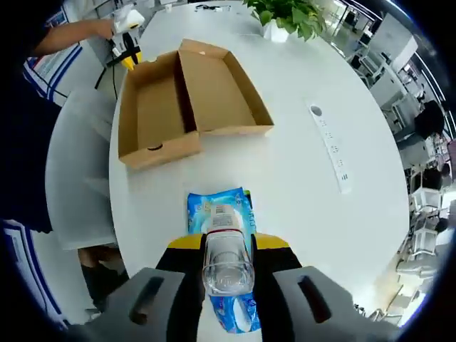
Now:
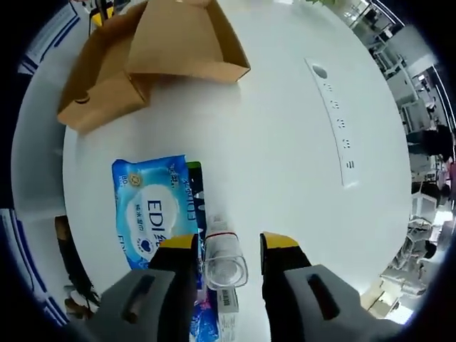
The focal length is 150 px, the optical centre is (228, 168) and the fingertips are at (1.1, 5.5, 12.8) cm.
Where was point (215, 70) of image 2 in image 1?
[255, 131]
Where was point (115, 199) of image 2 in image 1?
[188, 222]
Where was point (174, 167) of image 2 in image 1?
[239, 195]
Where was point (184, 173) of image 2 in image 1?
[245, 198]
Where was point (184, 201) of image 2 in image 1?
[247, 218]
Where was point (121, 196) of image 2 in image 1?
[196, 219]
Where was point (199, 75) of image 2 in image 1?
[243, 132]
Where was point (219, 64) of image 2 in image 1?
[257, 126]
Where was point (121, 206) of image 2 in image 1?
[196, 227]
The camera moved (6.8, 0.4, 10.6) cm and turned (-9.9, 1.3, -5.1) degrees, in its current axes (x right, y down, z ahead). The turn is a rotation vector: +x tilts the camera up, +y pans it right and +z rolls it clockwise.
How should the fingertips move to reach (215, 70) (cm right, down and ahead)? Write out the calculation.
In image 1: (255, 131)
Lens distortion: noticeable, but triangulation still works here
Corrected for the turn = (255, 131) rotated by (9.9, -1.3, 5.1) degrees = (258, 105)
Disparity in x = 258 − 215 = 43 px
Pixels from centre = 258 − 228 = 30 px
Depth = (focal length × move right − pixels from centre × move ahead) / disparity = (150 × 6.8 − 30 × 10.6) / 43 = (1020 − 318) / 43 = 702 / 43 = 16.3 cm
Right of the camera ≈ -1.7 cm
Down from the camera ≈ -12.5 cm
From the fingertips = (right, down, depth) − fingertips = (-1.7, -12.5, 16.3) − (1.1, 5.5, 12.8) = (-2.8, -18.0, 3.5) cm
Between the fingers? no
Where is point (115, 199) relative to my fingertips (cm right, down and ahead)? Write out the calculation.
In image 1: (188, 222)
Lens distortion: too large to triangulate
Depth ≈ 15.3 cm
Right of the camera ≈ -14.8 cm
Down from the camera ≈ 4.1 cm
From the fingertips = (right, down, depth) − fingertips = (-14.8, 4.1, 15.3) − (1.1, 5.5, 12.8) = (-15.9, -1.4, 2.5) cm
Between the fingers? no
